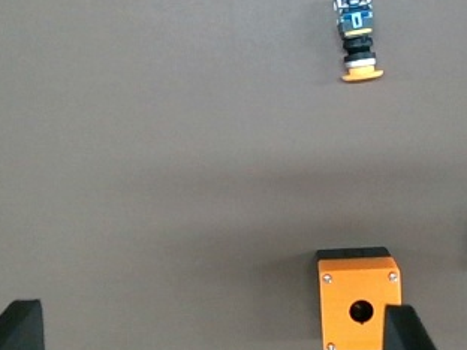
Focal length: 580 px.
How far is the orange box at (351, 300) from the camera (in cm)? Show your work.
Actual span ~ 7.1 cm
Edges: (320, 302), (399, 298)
Span in pixels = sqrt((399 - 320)**2 + (302 - 298)**2) = 79 px
Depth = focal length * actual span / span in pixels = 580 * 7.1 / 79 = 52.1 cm
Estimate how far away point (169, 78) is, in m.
0.57
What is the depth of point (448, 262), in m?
0.58
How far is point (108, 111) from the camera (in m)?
0.58
